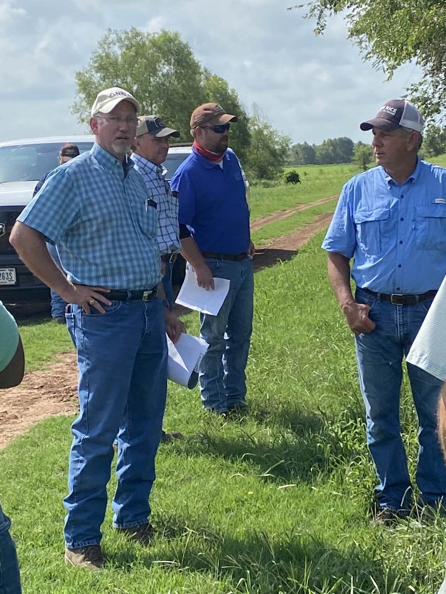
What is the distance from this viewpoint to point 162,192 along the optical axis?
16.3 feet

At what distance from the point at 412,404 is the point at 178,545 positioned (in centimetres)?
197

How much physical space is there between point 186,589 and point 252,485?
4.08 ft

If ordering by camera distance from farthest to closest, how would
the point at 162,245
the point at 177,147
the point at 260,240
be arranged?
the point at 260,240, the point at 177,147, the point at 162,245

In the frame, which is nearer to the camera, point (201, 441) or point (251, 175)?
point (201, 441)

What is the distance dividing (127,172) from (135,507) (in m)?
1.69

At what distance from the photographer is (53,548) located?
144 inches

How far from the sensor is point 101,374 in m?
3.42

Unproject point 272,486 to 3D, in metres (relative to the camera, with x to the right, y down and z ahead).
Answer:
(0.29, 1.10, 4.30)

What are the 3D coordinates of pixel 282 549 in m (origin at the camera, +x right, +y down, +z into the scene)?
(0.28, 1.18, 3.45)

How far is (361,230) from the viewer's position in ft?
12.7

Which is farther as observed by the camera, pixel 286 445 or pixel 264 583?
pixel 286 445

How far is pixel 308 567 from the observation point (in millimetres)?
3246

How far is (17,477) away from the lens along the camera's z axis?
4.60 m

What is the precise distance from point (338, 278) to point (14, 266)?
5977 mm

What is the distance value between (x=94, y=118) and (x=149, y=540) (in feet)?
6.91

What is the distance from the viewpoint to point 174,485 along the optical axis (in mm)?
4371

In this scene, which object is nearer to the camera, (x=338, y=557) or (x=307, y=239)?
(x=338, y=557)

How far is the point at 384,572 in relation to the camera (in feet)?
10.4

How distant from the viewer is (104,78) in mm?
58625

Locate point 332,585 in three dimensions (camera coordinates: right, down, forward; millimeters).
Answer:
(462, 1220, 3119)

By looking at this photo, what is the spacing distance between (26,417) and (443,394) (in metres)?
4.69

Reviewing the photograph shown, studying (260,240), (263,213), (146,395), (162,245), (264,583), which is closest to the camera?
(264,583)
